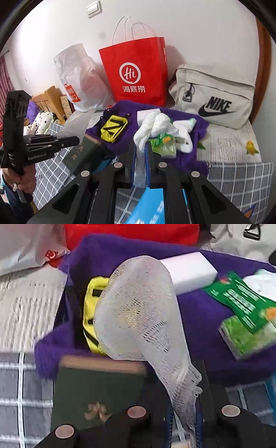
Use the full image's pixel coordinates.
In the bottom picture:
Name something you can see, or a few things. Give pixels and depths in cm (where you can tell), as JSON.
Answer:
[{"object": "white sponge block", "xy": [188, 272], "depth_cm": 31.3}, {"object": "dark green tin", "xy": [94, 393], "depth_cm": 18.4}, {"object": "white mesh foam sleeve", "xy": [143, 316]}, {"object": "purple towel", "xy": [208, 351], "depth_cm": 28.3}, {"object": "beige Nike bag", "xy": [275, 234], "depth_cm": 32.6}]

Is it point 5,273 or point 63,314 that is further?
point 5,273

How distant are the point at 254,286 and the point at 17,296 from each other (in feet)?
1.126

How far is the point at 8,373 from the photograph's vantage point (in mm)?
230

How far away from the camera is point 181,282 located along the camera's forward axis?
309 mm

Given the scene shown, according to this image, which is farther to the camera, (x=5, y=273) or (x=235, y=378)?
(x=5, y=273)

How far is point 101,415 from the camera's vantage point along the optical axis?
0.574 ft

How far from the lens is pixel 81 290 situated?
11.05 inches

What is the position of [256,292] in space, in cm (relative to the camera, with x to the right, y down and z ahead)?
(16.3, -5.8, 28.7)

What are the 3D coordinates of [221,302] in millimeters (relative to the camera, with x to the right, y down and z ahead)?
(125, -49, 329)

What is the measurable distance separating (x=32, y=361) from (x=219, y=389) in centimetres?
21.2

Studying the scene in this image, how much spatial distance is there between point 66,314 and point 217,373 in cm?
18.1

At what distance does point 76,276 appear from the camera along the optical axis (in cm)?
28.2

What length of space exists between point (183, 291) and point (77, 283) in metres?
0.150

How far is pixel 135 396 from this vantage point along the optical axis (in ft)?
0.617

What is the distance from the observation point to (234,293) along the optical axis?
0.311 metres

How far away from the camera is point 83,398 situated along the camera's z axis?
0.593 ft

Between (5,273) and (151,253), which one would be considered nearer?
(5,273)
